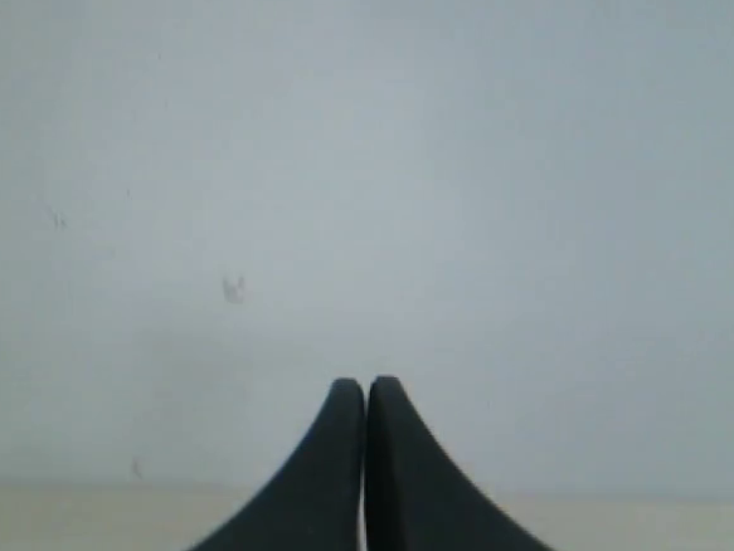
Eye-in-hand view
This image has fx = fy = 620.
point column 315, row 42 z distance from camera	60.3cm
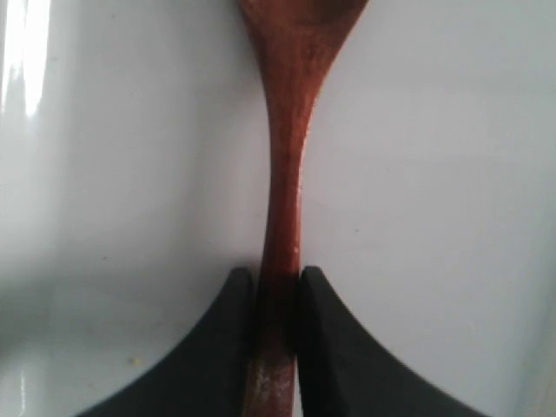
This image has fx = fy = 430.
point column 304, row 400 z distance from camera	9.8cm
